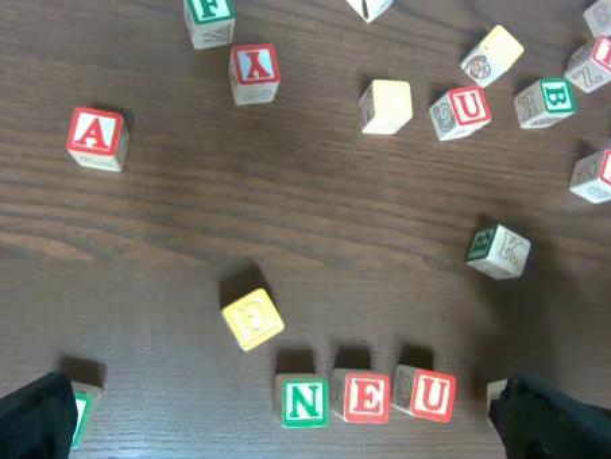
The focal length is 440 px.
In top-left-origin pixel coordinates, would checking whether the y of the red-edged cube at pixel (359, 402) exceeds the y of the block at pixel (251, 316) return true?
Yes.
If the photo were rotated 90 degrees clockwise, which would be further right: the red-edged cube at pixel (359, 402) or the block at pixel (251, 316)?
The block.
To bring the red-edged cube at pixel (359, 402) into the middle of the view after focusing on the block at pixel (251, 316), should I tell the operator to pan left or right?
Right.
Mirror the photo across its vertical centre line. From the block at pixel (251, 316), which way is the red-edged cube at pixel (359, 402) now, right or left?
Left.
